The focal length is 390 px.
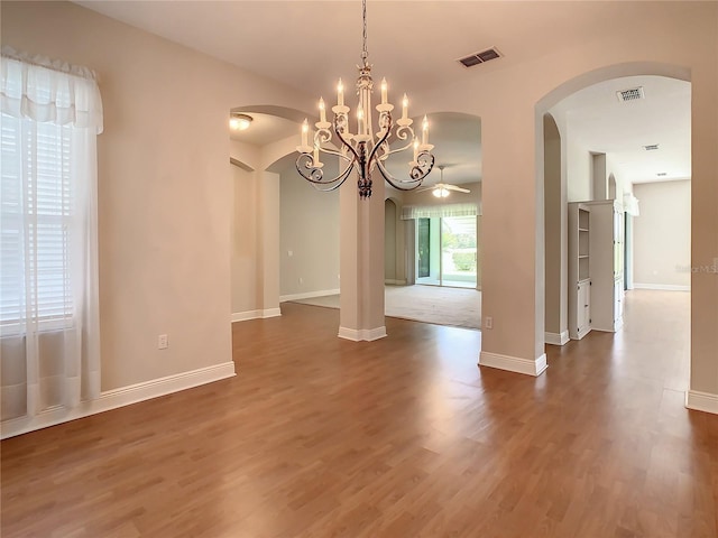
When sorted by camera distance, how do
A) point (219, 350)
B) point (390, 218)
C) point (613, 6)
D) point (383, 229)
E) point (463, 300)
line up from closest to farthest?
1. point (613, 6)
2. point (219, 350)
3. point (383, 229)
4. point (463, 300)
5. point (390, 218)

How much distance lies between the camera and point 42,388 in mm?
2598

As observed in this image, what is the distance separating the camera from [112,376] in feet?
9.75

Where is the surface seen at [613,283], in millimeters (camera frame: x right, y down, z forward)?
(3564, 197, 5430)

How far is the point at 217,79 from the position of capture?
3549 mm

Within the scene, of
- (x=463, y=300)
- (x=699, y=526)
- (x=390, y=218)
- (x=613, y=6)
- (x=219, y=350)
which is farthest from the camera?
(x=390, y=218)

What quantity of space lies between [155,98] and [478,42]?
8.93 ft

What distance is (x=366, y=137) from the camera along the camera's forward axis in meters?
2.44

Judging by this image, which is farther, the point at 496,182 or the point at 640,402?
the point at 496,182

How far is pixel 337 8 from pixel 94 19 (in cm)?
179

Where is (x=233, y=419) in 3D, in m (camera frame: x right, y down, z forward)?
(-0.89, 1.08, 2.76)

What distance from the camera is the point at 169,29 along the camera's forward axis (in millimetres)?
3096

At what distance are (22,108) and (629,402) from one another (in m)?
4.72

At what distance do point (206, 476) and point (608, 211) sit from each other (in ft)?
19.0

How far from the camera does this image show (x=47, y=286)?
2.58 m

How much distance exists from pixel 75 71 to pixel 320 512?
124 inches

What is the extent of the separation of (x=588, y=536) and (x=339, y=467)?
1.18m

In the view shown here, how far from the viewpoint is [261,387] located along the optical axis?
11.2 feet

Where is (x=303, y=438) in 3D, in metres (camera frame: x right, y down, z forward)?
(-0.35, 1.08, 2.47)

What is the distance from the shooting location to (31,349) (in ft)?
8.18

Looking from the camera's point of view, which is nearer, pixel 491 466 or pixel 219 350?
pixel 491 466

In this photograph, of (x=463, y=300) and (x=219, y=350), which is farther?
(x=463, y=300)

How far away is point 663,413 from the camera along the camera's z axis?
9.27ft
